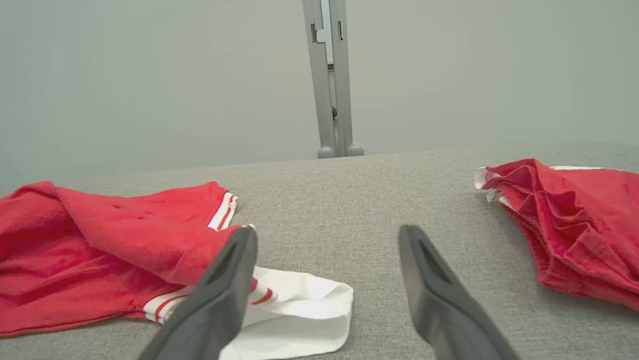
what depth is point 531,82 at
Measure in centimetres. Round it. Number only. 76
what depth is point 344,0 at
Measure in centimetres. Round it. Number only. 72
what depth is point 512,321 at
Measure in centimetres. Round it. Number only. 22
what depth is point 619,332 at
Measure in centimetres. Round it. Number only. 20
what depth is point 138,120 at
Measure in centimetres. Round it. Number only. 85
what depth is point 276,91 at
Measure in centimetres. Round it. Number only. 81
